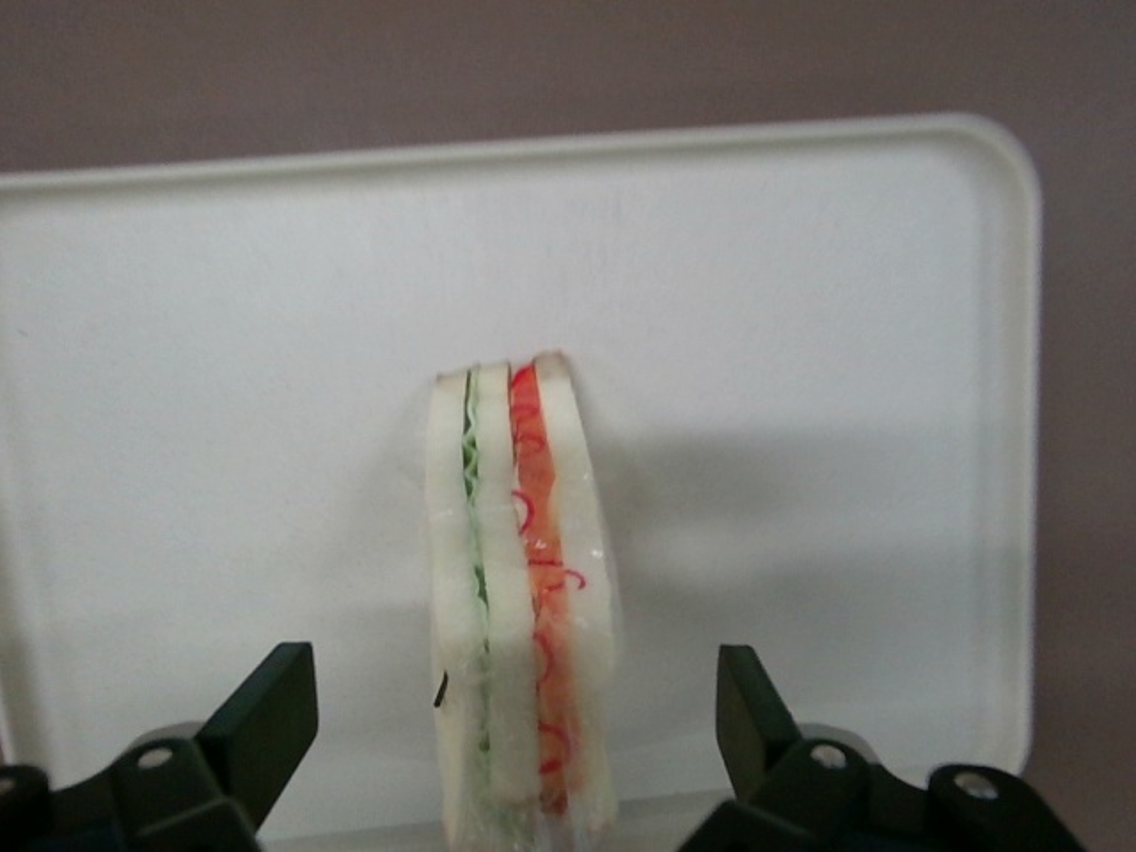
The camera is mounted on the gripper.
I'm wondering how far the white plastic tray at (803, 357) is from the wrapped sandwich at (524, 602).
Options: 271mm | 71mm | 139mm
139mm

